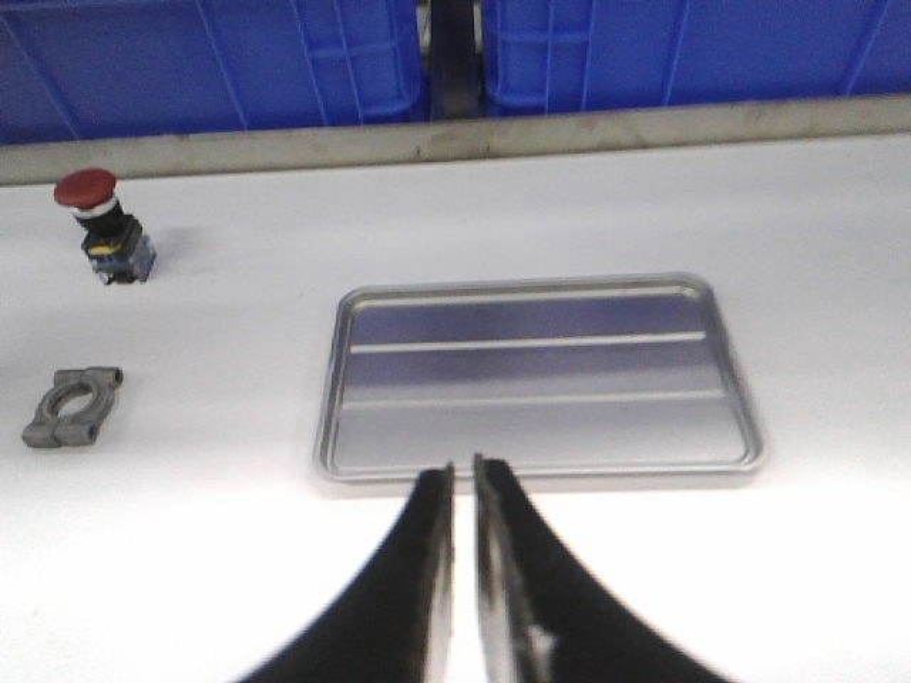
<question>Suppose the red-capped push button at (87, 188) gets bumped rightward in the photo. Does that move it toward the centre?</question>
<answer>Yes.</answer>
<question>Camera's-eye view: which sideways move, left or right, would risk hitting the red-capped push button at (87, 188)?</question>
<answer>Left.</answer>
